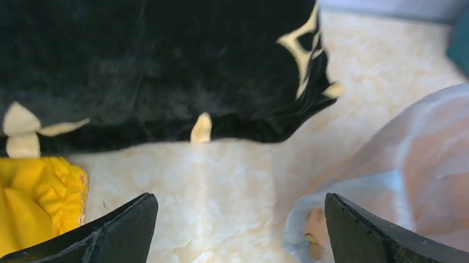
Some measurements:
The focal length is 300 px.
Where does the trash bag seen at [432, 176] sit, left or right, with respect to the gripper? Right
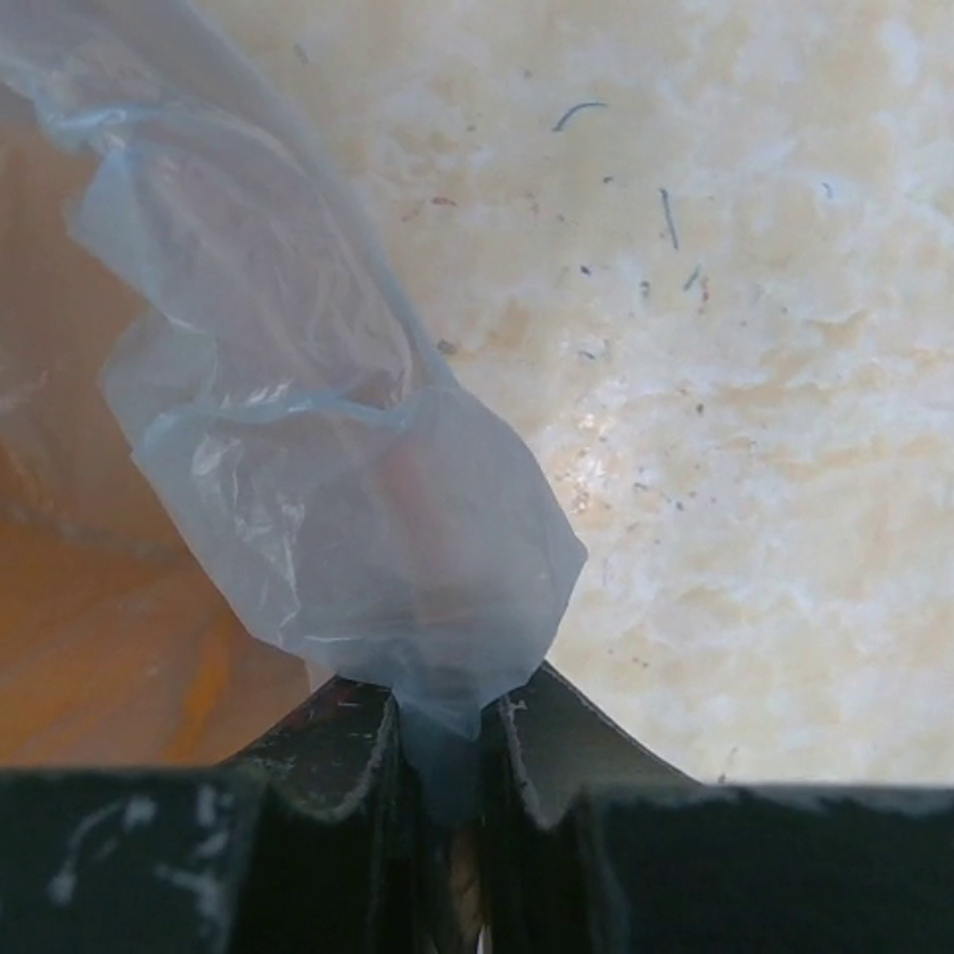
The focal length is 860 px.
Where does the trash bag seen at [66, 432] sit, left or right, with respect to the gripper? Left
